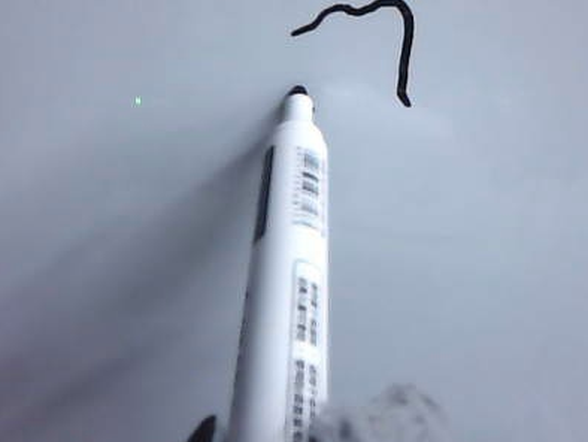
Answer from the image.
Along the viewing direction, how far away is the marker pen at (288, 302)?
about 111 millimetres
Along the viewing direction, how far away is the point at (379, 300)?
about 190 millimetres
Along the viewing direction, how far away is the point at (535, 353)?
about 183 millimetres
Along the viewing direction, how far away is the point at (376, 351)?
about 196 millimetres
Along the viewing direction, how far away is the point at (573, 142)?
about 159 millimetres
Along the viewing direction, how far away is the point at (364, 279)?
about 189 millimetres
